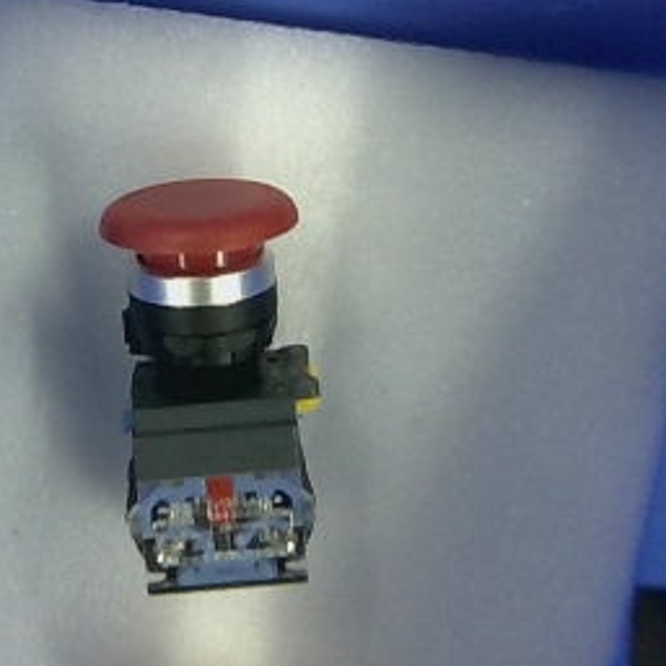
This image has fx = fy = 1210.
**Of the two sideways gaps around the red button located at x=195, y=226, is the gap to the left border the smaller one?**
yes

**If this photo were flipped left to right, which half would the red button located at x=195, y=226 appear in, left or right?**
right

